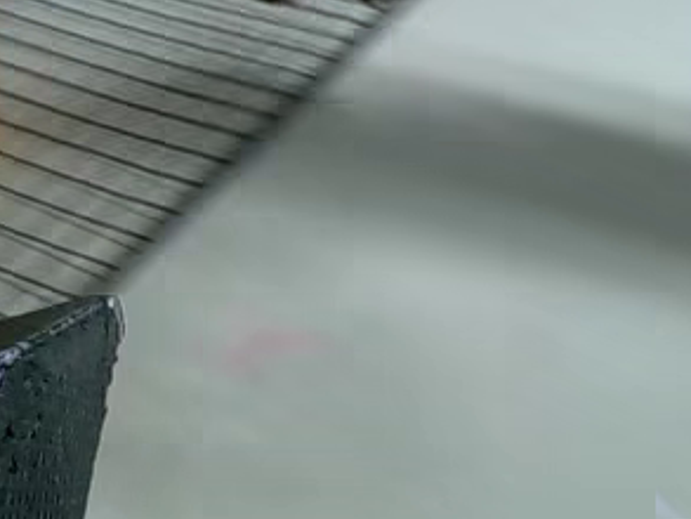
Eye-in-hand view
the spot at pixel (487, 206) depth value (centimetres): 24
which farther the spot at pixel (357, 274) vs the spot at pixel (24, 380): spot at pixel (357, 274)
distance from camera to the spot at pixel (687, 138) (centimetres): 26
range to the spot at pixel (428, 281) (centimetres): 22
distance camera to the spot at pixel (232, 218) (centimetres): 24
measured depth of the spot at pixel (270, 218) (centimetres): 24
est. distance the spot at pixel (428, 281) to the spot at pixel (232, 218) (centimetres): 5
